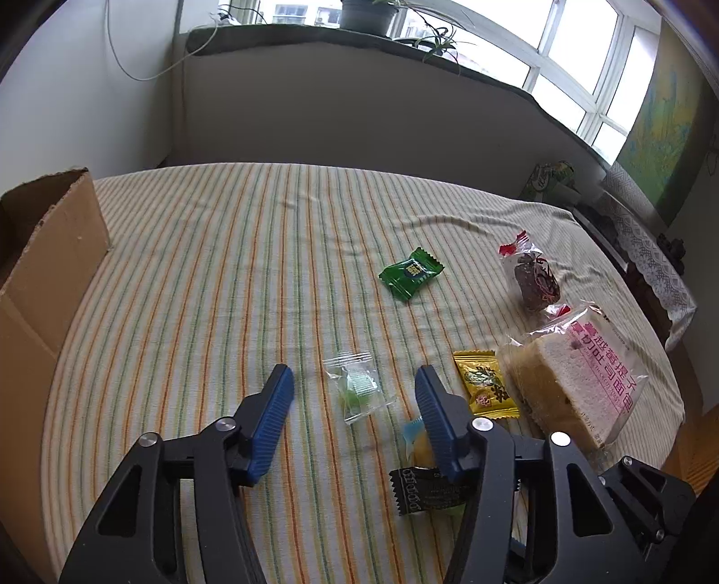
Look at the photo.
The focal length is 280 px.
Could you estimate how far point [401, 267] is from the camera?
17.5 cm

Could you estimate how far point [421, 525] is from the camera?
8.3 cm

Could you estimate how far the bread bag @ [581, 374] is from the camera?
11.4 cm

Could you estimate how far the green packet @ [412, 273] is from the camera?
17.5 cm

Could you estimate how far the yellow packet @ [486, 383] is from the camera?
13.0 cm

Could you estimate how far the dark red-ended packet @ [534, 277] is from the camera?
18.1 cm

